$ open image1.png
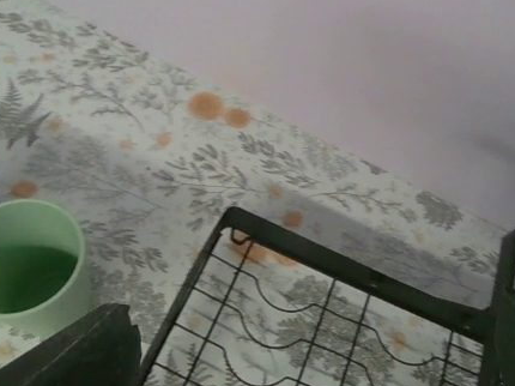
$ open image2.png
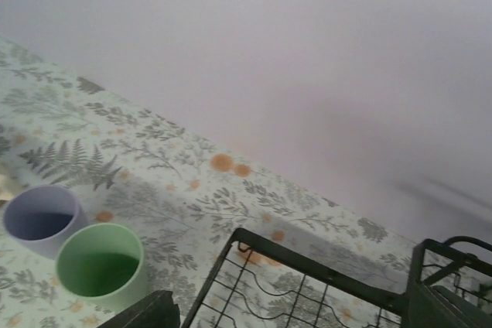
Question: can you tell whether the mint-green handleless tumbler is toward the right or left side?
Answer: left

